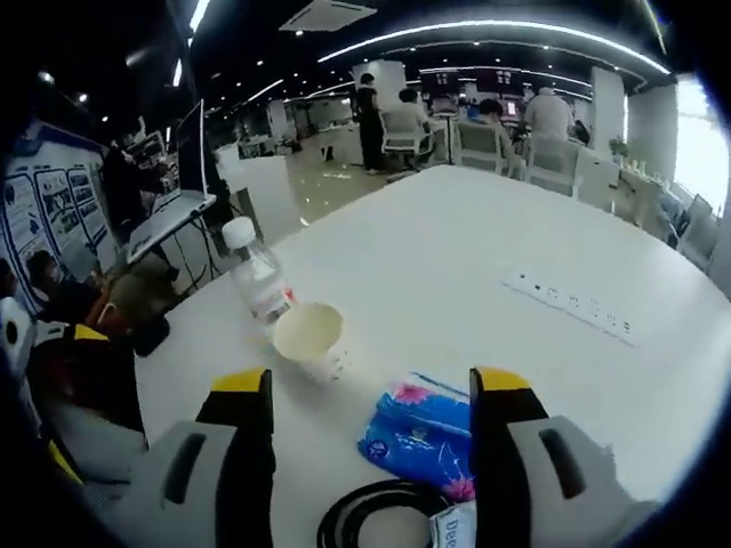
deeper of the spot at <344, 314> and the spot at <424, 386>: the spot at <344, 314>
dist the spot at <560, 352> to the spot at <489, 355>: 9.4 centimetres
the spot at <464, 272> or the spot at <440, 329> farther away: the spot at <464, 272>
